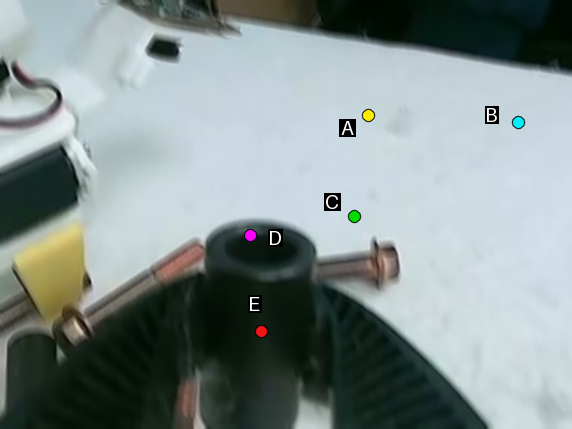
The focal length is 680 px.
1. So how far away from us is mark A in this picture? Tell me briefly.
Its depth is about 34.1 centimeters.
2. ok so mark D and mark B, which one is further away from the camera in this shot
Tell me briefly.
My answer is mark B.
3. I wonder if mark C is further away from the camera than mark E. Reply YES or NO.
YES
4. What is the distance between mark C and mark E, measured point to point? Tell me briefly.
Best guess: 17.5 centimeters.
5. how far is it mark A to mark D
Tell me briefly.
roughly 22.2 centimeters
